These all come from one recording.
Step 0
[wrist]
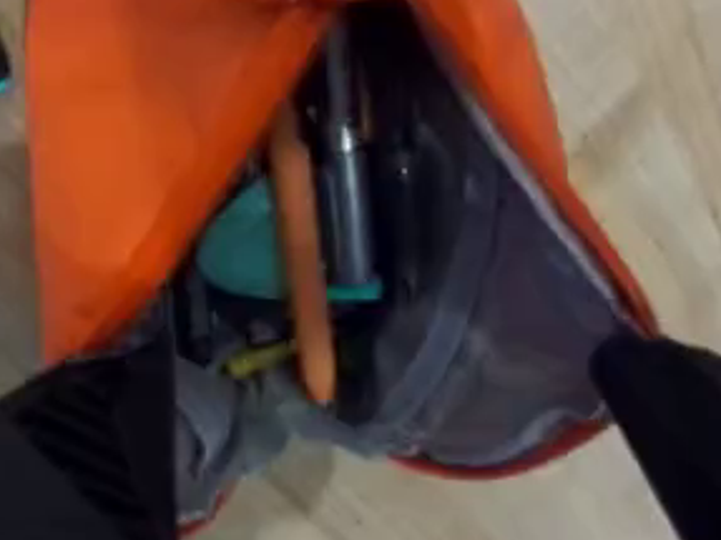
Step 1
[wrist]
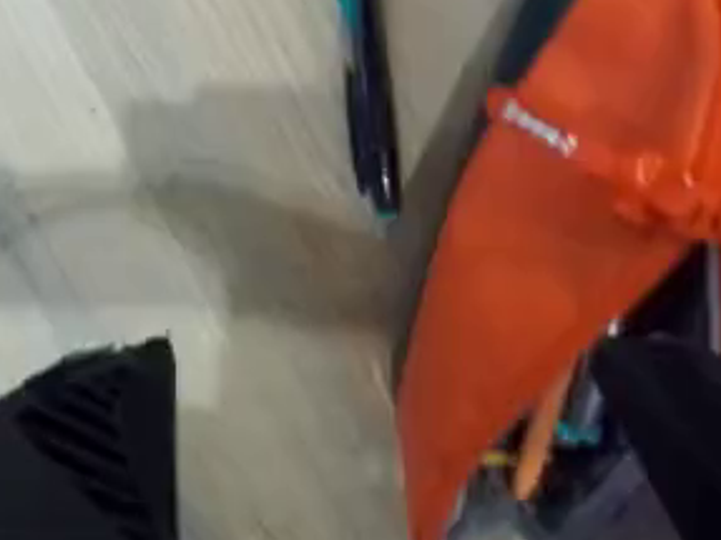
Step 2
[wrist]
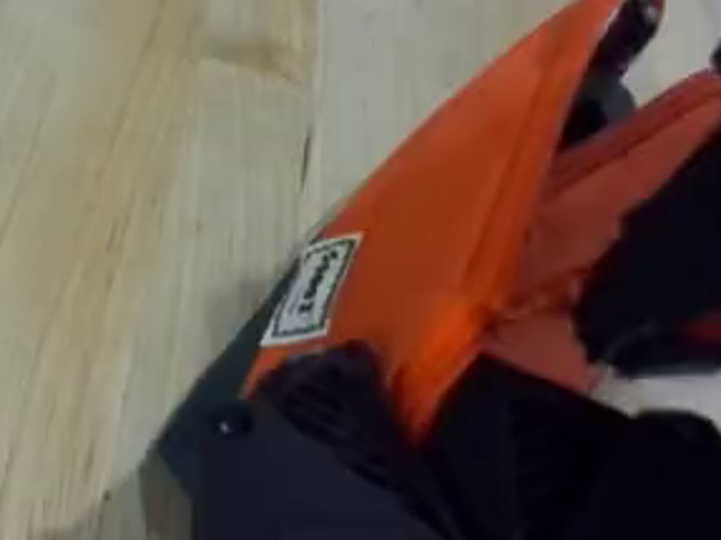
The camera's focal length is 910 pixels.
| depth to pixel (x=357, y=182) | 338 millimetres |
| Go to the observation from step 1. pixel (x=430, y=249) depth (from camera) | 370 millimetres |
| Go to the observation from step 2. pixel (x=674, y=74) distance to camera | 484 millimetres |
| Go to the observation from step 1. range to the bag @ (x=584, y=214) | 283 millimetres |
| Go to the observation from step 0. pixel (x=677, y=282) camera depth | 365 millimetres |
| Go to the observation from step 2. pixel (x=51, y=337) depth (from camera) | 245 millimetres |
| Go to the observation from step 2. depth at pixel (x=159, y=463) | 241 millimetres |
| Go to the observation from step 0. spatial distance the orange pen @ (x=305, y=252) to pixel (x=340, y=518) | 151 millimetres |
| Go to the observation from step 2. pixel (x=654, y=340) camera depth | 176 millimetres |
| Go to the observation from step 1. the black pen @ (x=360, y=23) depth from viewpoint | 323 millimetres |
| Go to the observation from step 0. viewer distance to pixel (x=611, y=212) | 335 millimetres |
